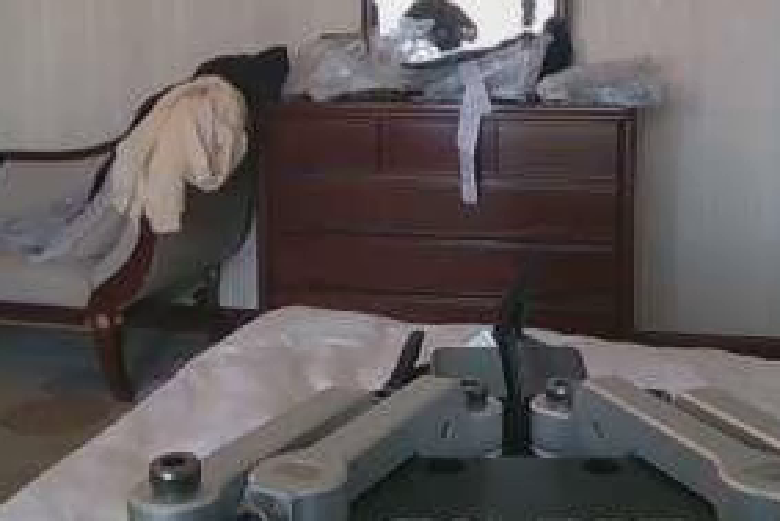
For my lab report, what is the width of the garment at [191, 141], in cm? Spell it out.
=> Thirty centimetres.
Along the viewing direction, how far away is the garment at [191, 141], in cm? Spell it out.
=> Three hundred ten centimetres.
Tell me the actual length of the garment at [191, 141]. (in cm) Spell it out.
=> Forty-eight centimetres.
